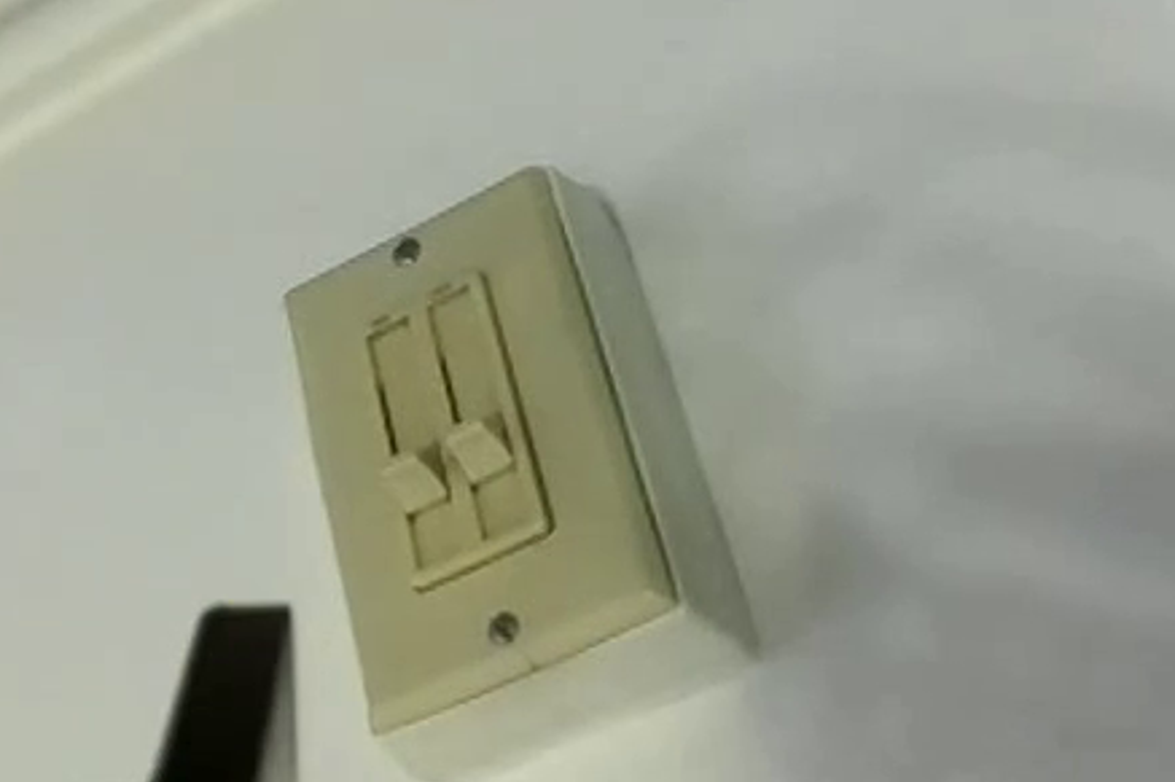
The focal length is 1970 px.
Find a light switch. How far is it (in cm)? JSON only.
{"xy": [525, 538], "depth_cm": 40.6}
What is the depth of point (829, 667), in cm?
40.9
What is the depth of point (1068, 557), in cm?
39.0
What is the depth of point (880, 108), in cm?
44.2
